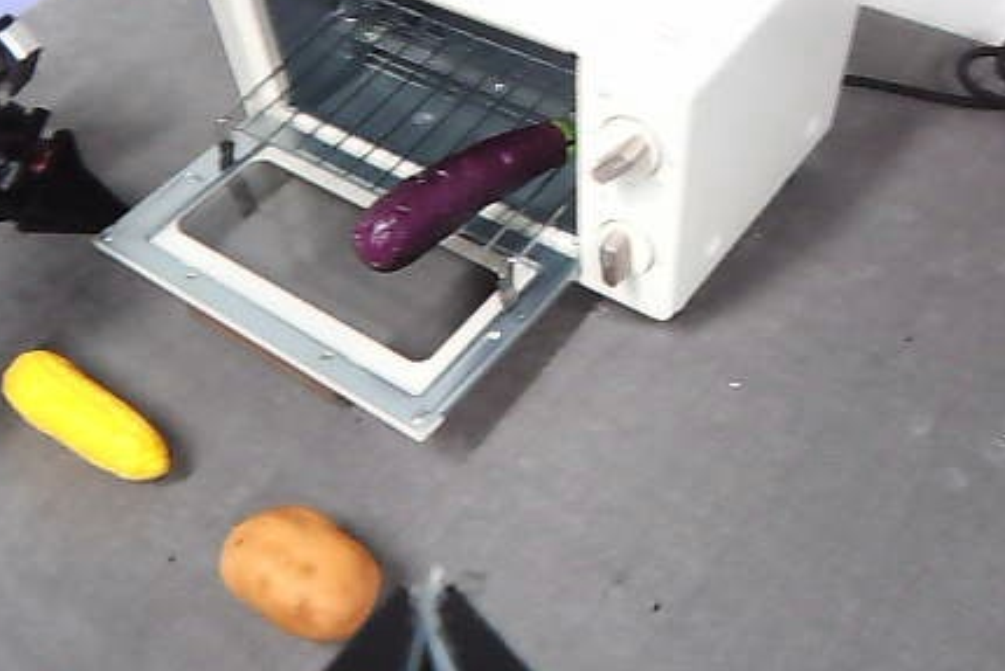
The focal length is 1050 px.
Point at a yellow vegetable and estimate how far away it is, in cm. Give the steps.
Position in the image: (87, 414)
Endpoints: (67, 449), (109, 391)
Size in the image = sqrt((109 - 67)^2 + (449 - 391)^2) = 72 px
True size ≈ 4.4 cm
Depth = focal length * true size / size in the image = 1050 * 4.4 / 72 = 64.2 cm
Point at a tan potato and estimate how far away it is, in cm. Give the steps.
Position in the image: (297, 571)
Endpoints: (266, 618), (337, 524)
Size in the image = sqrt((337 - 266)^2 + (618 - 524)^2) = 118 px
True size ≈ 6.0 cm
Depth = focal length * true size / size in the image = 1050 * 6.0 / 118 = 53.4 cm
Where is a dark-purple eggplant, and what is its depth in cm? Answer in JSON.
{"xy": [459, 195], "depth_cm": 60.2}
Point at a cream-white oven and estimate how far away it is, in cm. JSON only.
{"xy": [599, 17], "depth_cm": 53.4}
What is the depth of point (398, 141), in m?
0.749
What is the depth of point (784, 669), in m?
0.540
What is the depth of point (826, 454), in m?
0.608
